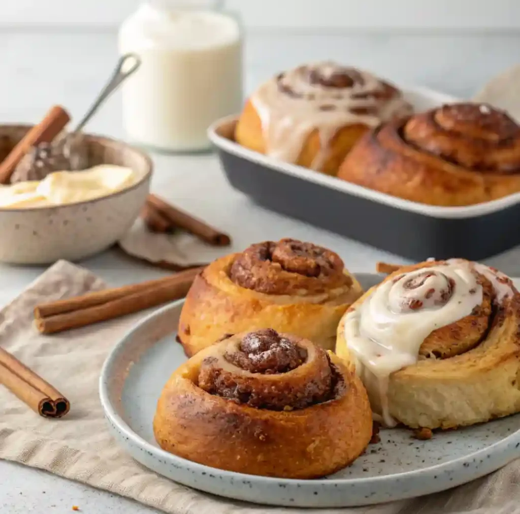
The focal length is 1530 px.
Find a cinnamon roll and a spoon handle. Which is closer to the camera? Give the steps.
Cinnamon roll: at (264, 408), depth ≈ 62.5 cm
Spoon handle: at (111, 86), depth ≈ 94.0 cm
Comparison: 62.5 < 94.0
Closer to the camera: cinnamon roll
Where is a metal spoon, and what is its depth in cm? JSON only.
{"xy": [70, 141], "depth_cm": 90.4}
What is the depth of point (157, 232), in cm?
90.7
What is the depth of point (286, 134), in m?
0.911
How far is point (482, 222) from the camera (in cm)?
81.1
